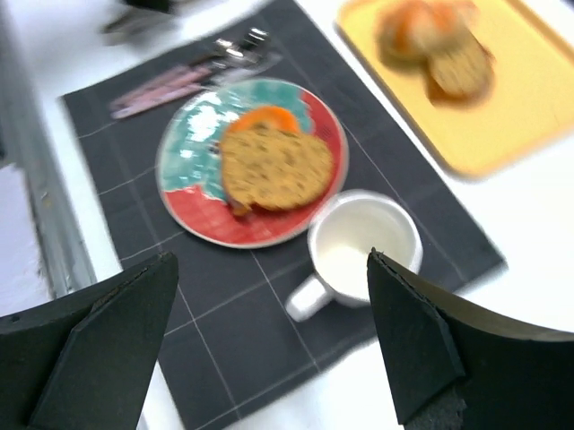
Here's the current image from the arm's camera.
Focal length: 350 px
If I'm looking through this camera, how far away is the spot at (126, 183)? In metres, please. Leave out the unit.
0.435
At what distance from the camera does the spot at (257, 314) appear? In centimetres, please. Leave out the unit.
36.4
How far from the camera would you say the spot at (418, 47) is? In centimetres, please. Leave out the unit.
41.2
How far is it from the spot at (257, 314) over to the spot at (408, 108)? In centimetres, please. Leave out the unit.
29.6
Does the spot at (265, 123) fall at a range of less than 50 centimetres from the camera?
yes
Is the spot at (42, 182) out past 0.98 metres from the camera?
no
